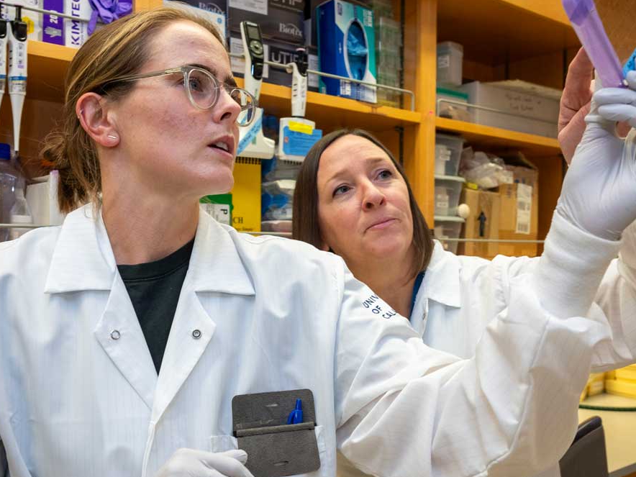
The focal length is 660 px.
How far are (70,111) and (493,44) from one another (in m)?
2.03

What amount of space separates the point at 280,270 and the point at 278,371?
0.55 feet

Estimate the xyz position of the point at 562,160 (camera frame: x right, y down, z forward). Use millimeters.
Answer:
(964, -309, 2699)

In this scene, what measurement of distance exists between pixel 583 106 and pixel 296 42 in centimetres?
105

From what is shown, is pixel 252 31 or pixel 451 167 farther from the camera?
pixel 451 167

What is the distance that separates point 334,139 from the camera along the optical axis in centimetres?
160

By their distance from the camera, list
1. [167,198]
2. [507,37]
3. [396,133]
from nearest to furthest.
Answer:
[167,198], [396,133], [507,37]

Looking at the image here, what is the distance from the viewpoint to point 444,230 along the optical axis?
2325mm

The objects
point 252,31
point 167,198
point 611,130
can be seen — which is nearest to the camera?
point 611,130

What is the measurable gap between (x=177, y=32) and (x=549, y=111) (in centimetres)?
194

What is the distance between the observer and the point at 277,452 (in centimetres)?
95

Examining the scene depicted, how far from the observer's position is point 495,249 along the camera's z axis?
249cm

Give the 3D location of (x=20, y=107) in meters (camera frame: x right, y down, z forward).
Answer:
(-0.63, -0.28, 1.37)

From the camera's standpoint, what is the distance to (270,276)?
1079 millimetres

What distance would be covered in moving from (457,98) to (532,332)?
68.4 inches

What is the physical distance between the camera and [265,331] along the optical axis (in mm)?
1020

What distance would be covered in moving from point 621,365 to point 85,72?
42.1 inches

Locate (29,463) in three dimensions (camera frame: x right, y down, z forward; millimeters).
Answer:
(-403, 315, 896)

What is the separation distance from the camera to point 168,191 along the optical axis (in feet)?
3.39

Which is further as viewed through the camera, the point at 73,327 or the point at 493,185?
the point at 493,185

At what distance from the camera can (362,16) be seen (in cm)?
204

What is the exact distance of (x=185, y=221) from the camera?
1083 mm

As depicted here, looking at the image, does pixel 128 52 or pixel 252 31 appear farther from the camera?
pixel 252 31
